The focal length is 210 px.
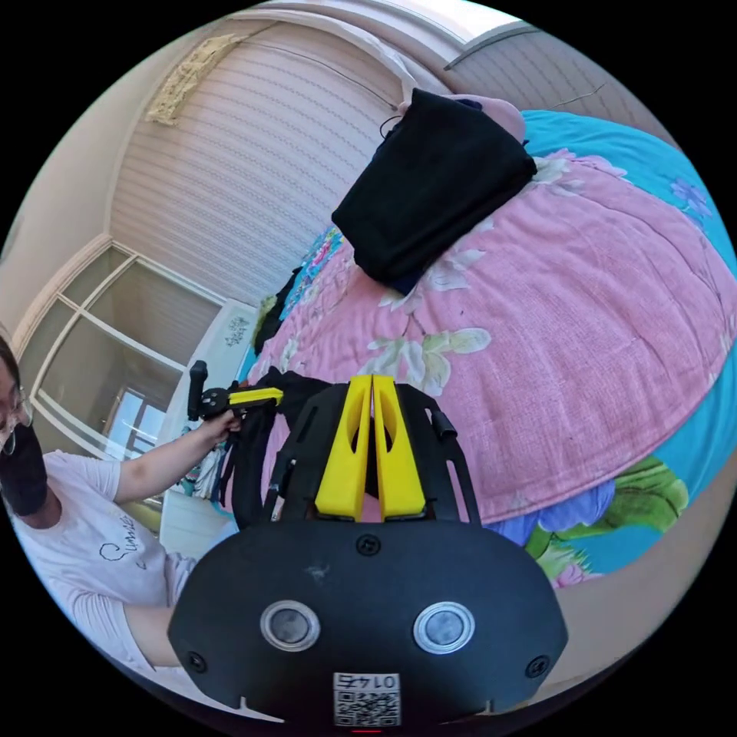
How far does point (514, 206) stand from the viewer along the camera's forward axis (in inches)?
7.98

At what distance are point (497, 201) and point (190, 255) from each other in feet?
9.07

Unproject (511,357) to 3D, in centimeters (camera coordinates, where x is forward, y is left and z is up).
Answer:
(15.8, -12.0, 1.6)

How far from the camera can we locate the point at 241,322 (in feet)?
6.96

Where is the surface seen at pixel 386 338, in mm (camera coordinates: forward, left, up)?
(322, -27, 57)

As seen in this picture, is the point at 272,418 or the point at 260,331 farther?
the point at 260,331

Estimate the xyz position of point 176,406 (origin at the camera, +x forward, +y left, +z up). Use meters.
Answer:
(1.399, 1.639, -0.259)

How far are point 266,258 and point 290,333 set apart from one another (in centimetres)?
167.0

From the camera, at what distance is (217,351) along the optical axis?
1840mm

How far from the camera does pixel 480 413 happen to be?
166mm

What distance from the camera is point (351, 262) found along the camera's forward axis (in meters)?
0.62

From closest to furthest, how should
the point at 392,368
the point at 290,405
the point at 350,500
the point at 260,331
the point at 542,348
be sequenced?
the point at 350,500 < the point at 542,348 < the point at 392,368 < the point at 290,405 < the point at 260,331

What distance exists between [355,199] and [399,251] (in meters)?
0.17

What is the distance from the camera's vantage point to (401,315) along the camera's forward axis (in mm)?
316

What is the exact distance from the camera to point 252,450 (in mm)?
578

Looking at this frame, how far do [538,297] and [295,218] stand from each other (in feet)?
7.24

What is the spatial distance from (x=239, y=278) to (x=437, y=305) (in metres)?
2.53

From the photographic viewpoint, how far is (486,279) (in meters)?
0.21

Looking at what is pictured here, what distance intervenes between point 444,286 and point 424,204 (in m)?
0.15

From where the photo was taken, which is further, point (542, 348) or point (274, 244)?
point (274, 244)

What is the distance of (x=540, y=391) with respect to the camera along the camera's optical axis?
130mm

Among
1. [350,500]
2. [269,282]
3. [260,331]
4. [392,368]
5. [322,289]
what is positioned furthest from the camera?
[269,282]

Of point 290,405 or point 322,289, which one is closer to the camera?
point 290,405
